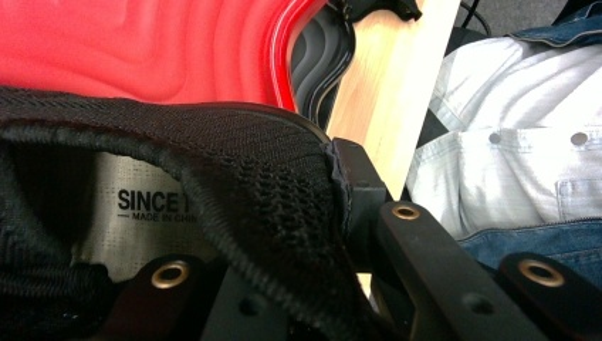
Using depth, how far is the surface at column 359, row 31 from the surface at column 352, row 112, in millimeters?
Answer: About 137mm.
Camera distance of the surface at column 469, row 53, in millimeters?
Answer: About 544mm.
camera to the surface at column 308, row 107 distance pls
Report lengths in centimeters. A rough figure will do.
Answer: About 43cm.
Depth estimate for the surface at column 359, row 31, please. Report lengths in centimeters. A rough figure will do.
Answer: About 52cm.
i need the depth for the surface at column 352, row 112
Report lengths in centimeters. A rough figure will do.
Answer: About 53cm.
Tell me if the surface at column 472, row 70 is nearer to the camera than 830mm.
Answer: Yes.
